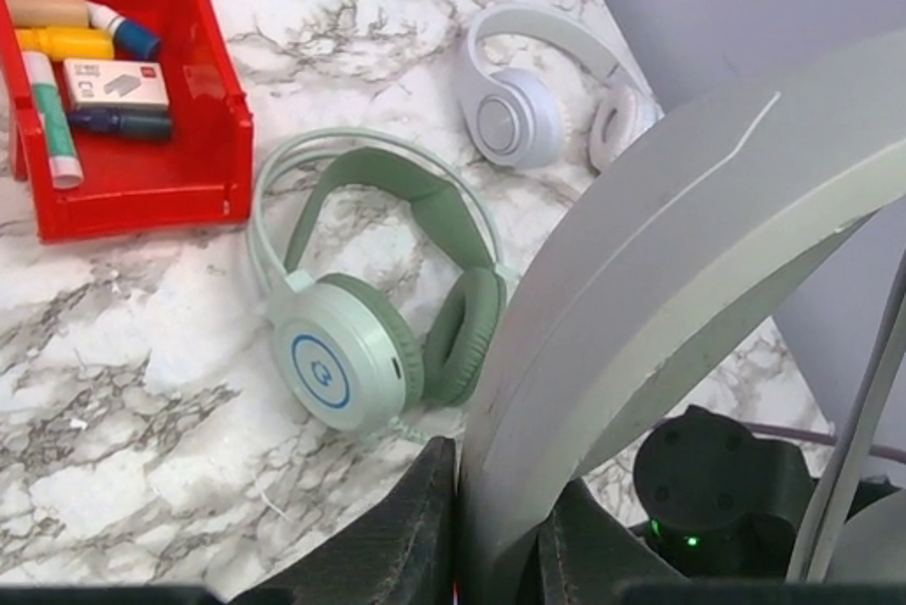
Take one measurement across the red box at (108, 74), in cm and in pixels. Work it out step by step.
Physical size ≈ 11.9 cm
Opposite edges: (6, 85), (230, 62)
Apparent size = √((230 - 6)² + (85 - 62)²) = 225 px
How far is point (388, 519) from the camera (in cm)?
9.9
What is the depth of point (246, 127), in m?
0.46
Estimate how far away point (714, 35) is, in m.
0.80
